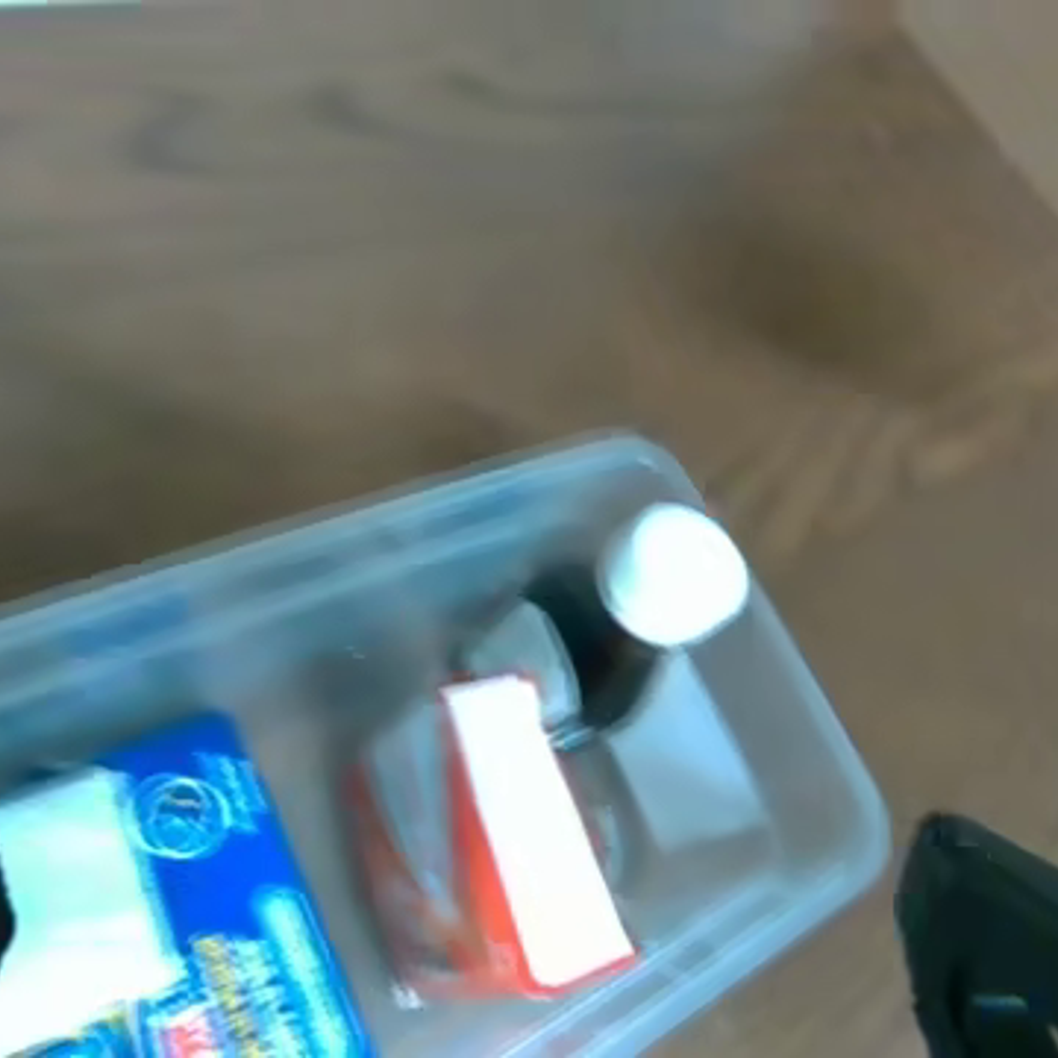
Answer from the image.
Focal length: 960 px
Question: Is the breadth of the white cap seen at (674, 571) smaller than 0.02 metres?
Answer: No

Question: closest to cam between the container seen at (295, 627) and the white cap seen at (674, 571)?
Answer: The white cap

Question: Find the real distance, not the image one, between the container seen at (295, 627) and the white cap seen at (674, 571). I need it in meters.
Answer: 0.113 metres

